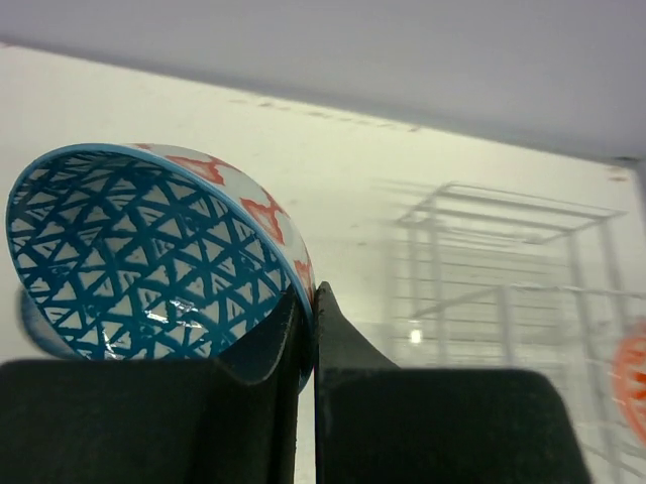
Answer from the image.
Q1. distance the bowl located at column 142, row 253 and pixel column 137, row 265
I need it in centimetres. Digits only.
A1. 0.7

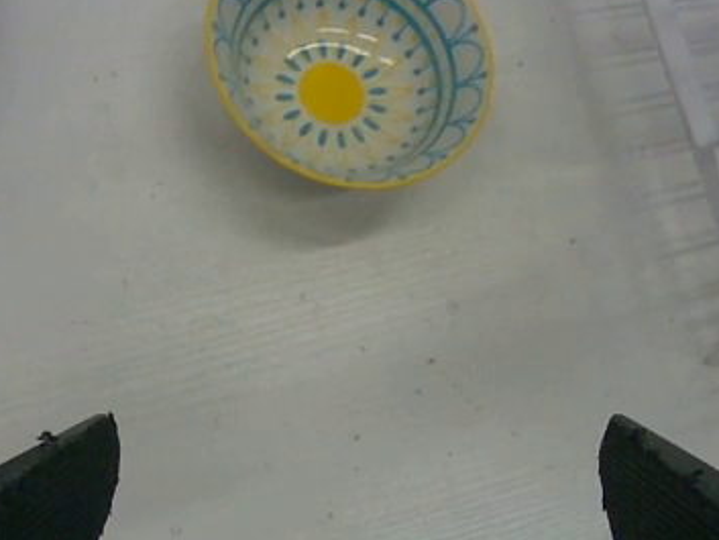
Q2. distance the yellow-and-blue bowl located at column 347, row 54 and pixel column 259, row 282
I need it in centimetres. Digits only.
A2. 11.6

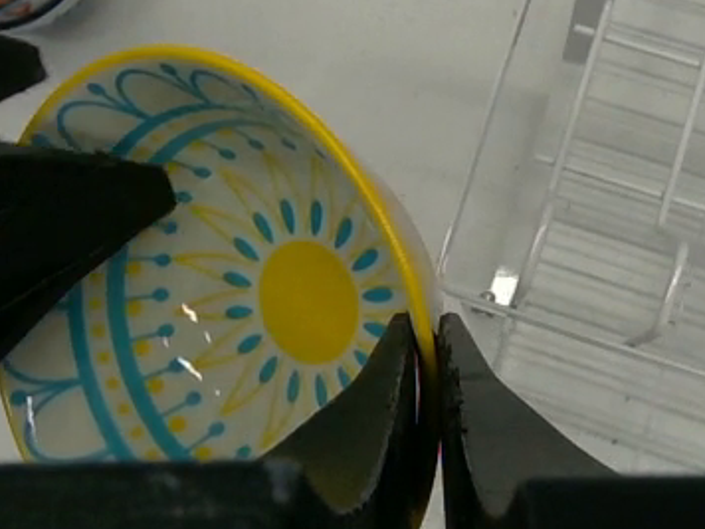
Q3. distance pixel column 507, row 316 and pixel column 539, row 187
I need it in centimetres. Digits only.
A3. 8.2

